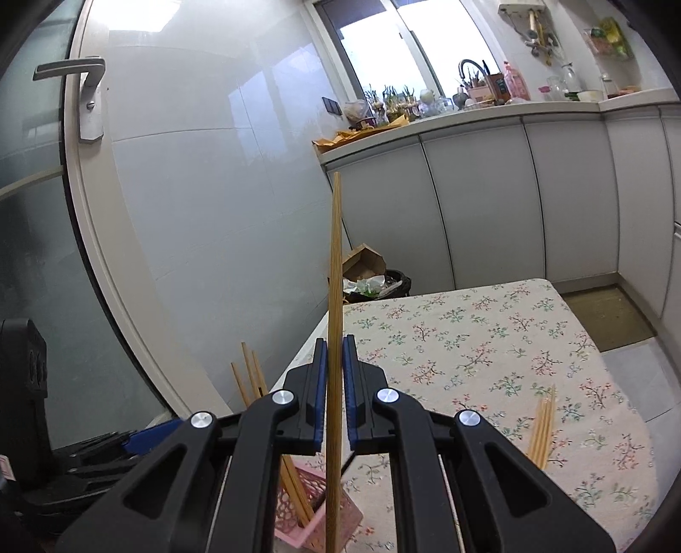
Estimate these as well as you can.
At what distance from the camera does the spot at (399,119) appear? Give it in inches. No need to be exact. Format: JSON
=> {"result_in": 40}
How far off is the cluttered counter at (467,112) from whoever took this picture? Give it in inches. No need to be exact. Format: JSON
=> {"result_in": 27}
Point to a floral tablecloth. Format: JSON
=> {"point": [489, 340]}
Please report the distance between the lens and the bin at (382,282). Give it in inches. No need to be exact. Format: JSON
=> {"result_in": 31}
